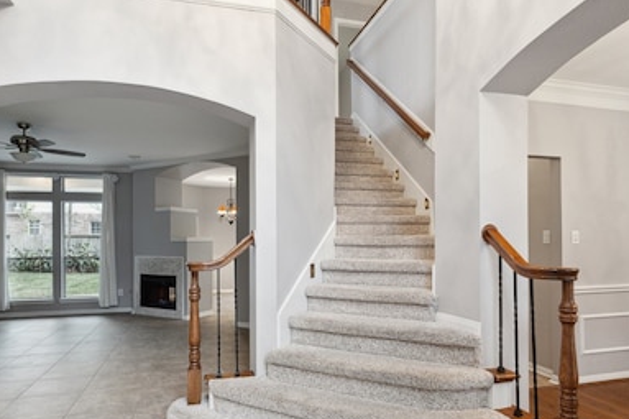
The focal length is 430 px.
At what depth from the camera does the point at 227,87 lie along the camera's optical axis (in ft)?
9.61

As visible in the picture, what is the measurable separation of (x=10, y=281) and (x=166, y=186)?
10.3 feet

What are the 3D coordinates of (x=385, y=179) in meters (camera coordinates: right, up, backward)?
(0.73, 0.29, -4.47)

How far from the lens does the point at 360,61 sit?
5754mm

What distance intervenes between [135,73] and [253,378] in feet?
6.84

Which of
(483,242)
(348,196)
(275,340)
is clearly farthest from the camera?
(348,196)

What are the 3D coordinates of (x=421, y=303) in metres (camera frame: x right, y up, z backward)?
(0.72, -0.64, -2.85)

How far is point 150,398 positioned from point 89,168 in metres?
5.44

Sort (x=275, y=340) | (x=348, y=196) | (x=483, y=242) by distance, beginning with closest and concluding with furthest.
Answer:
1. (x=483, y=242)
2. (x=275, y=340)
3. (x=348, y=196)

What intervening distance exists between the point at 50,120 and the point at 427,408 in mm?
4787

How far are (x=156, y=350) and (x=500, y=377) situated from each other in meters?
3.95

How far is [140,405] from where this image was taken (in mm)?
3218

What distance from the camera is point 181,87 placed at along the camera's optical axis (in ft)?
9.25

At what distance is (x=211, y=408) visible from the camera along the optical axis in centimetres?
262

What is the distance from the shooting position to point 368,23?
5452mm

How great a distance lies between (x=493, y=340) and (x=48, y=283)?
7.71 meters

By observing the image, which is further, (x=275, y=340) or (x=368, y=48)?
(x=368, y=48)

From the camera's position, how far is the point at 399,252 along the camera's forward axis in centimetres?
346

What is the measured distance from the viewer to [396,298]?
9.59 feet

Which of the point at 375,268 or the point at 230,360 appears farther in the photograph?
the point at 230,360

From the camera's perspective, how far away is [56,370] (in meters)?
4.08

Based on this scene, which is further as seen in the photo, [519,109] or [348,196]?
[348,196]

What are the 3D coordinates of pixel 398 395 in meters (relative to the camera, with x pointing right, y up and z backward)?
(0.46, -1.03, -2.31)
